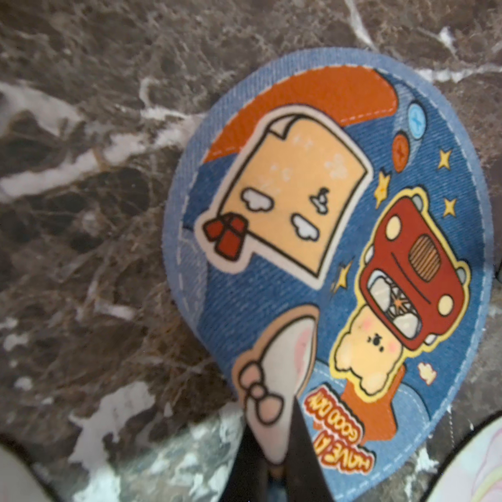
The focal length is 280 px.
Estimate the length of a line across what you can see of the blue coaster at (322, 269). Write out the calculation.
True size ≈ 17.0 cm
Edges: (241, 82), (439, 419)
Size in the image = sqrt((439 - 241)^2 + (419 - 82)^2) = 391 px
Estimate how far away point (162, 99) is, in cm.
8.5
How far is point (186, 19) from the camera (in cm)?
8.4
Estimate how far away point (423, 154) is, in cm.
11.8
